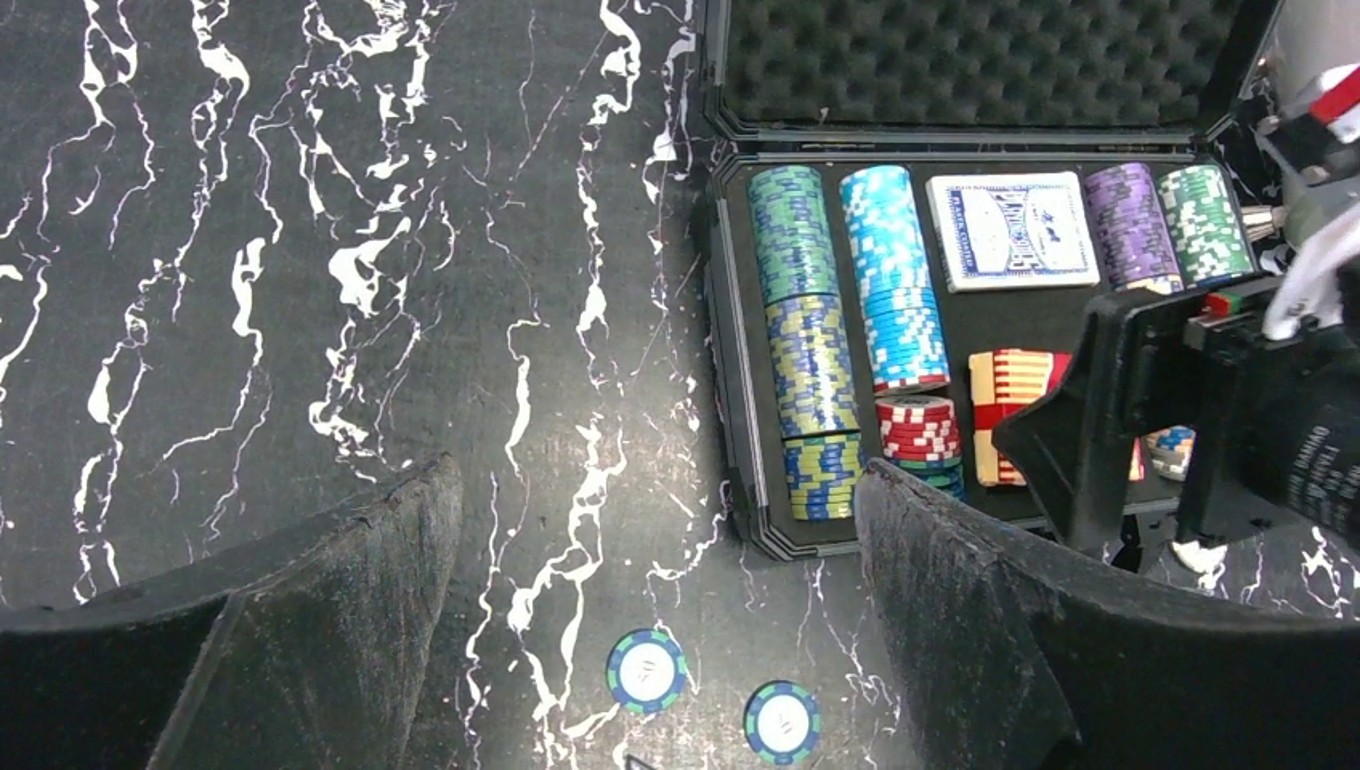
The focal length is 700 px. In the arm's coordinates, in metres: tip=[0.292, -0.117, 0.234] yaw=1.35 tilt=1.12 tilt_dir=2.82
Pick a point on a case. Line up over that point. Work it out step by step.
Case: pixel (947, 87)
Going straight down, the gripper lands at: (576, 524)
Gap right in the image ≈ 0.195 m
Gap up in the image ≈ 0.242 m
Image right, in the arm's axes = (cos(yaw), sin(yaw)) = (cos(1.35), sin(1.35)) = (0.219, 0.976)
Image up, in the arm's axes = (-sin(yaw), cos(yaw)) = (-0.976, 0.219)
Move = gap right × image right + gap up × image up = 0.195 × (0.219, 0.976) + 0.242 × (-0.976, 0.219) = (-0.193, 0.243) m
New position = tip + move = (0.292, -0.117) + (-0.193, 0.243) = (0.099, 0.126) m
Distance to move = √((-0.193)² + 0.243²) = 0.310 m
Lined up already (within 0.02 m)? 0.310 ≥ 0.02, so no
